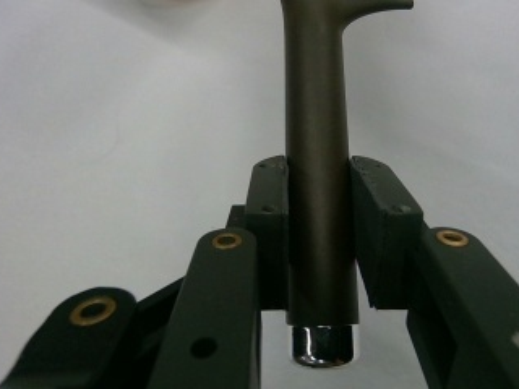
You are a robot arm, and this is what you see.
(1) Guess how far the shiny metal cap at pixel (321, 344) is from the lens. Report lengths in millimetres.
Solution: ~86 millimetres
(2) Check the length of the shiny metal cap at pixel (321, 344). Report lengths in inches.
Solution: ~0.6 inches
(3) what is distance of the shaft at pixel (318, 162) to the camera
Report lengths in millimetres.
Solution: ~95 millimetres
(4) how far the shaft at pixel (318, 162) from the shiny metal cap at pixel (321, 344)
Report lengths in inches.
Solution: ~1.8 inches
